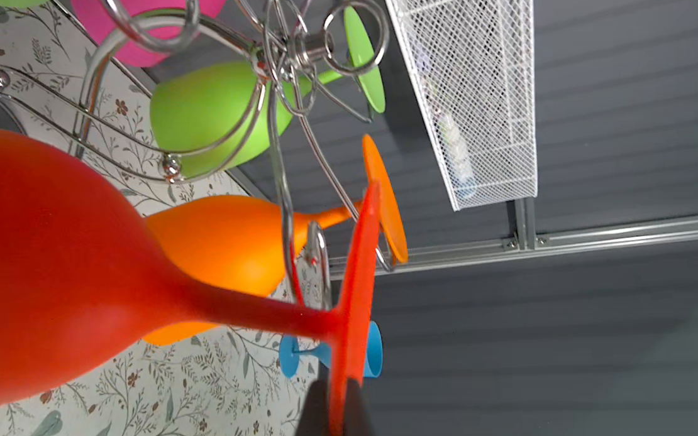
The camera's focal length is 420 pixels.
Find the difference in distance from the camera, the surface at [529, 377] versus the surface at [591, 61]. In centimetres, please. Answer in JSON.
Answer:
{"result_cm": 32}
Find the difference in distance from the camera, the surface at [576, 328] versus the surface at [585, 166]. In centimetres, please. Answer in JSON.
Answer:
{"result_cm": 14}
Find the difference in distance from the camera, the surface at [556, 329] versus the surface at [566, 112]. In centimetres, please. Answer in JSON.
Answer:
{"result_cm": 26}
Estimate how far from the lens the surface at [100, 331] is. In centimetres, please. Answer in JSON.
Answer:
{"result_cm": 11}
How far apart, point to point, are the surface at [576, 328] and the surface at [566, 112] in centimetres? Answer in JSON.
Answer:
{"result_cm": 43}
